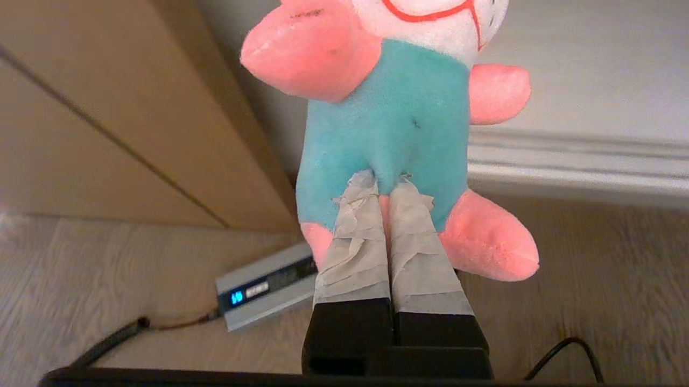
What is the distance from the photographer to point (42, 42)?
27.8 cm

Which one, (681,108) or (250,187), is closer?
(250,187)

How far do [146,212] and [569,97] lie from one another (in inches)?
35.67

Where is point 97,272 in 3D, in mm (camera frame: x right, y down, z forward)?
(-534, 160, 753)

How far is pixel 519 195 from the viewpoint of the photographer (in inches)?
29.62

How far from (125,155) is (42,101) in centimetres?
11.1

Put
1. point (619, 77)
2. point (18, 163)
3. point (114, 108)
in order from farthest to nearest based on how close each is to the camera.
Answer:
point (619, 77) > point (18, 163) > point (114, 108)

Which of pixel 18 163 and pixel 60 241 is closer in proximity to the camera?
pixel 18 163

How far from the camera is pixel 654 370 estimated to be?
61.4 cm

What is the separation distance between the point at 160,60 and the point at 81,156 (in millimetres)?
282

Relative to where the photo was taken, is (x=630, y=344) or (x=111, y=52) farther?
(x=630, y=344)

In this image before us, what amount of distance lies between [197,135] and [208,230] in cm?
42.5

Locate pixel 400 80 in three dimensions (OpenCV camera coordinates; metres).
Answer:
(0.024, -0.049, 0.147)

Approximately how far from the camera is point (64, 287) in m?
0.746

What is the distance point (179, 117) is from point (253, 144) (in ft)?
0.294

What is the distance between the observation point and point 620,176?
2.221 ft

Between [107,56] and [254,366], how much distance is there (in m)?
0.575

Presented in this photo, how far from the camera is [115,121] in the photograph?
14.87 inches

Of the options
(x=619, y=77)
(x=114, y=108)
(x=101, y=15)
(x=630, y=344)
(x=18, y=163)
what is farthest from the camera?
(x=619, y=77)

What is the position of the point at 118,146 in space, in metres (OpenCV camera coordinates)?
(-0.279, -0.064, 0.430)

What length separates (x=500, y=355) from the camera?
637 millimetres

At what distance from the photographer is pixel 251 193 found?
54.3cm

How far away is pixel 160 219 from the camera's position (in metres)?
0.723
